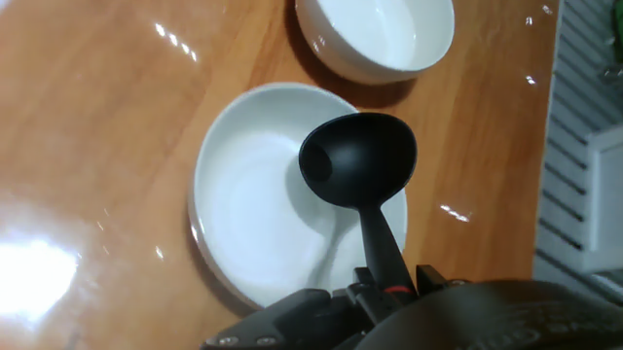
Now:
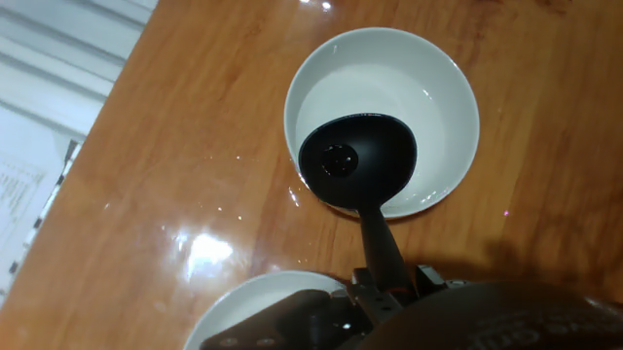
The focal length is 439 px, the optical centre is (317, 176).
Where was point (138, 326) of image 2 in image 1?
[116, 151]
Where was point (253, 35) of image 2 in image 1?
out of view
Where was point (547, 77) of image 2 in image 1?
[474, 31]
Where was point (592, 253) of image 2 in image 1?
[507, 165]
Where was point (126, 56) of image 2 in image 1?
out of view
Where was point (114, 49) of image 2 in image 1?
out of view
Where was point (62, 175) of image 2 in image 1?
out of view
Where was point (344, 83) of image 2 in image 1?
out of view
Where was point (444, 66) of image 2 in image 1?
out of view
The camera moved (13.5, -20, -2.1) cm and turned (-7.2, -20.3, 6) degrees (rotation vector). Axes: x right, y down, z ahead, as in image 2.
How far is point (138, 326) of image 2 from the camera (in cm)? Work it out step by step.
Match in image 1: (116, 151)
Lens distortion: small
Without the rotation = (116, 151) rotated by (7.2, 20.3, -6) degrees = (278, 111)
Disparity in y = 111 - 326 = -215 px
Pixels from centre = 111 - 176 = -65 px
Depth = (focal length * move down - pixels from centre * move ahead) / disparity = (439 * (-20) - (-65) * (-2.1)) / (-215) = (-8780 - 136.5) / (-215) = -8916.5 / (-215) = 41.5 cm
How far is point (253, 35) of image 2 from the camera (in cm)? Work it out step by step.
Match in image 1: out of view, so can't triangulate
Depth ~ 49.2 cm
